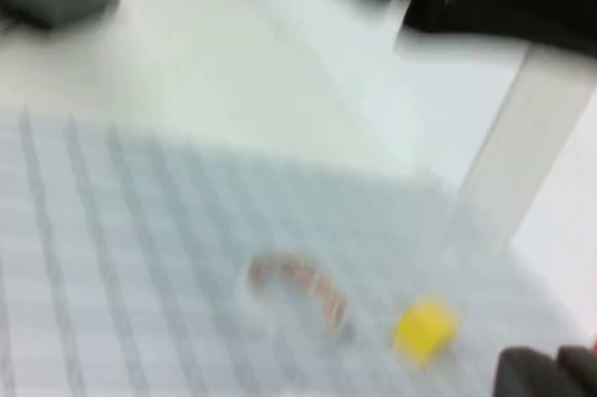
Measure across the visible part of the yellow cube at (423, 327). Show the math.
True size ≈ 3.8 cm
Endpoints: (406, 311), (444, 347)
Apparent size = √((444 - 406)² + (347 - 311)²) = 52 px
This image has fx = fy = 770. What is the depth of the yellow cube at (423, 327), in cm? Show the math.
Distance from the camera = focal length · true size / apparent size = 770 · 3.8 / 52 = 56.3 cm
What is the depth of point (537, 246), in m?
0.774
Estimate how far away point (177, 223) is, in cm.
58.4
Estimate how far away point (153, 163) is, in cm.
63.5
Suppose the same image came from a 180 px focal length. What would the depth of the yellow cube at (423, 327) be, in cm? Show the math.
Distance from the camera = focal length · true size / apparent size = 180 · 3.8 / 52 = 13.2 cm
